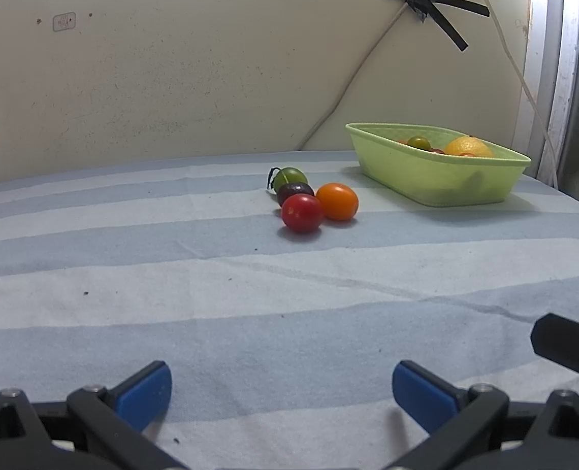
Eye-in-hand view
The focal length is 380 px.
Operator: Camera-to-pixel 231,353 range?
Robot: 0.171 m.
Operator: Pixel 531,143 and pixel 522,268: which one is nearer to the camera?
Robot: Pixel 522,268.
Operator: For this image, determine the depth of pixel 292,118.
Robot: 0.540 m.
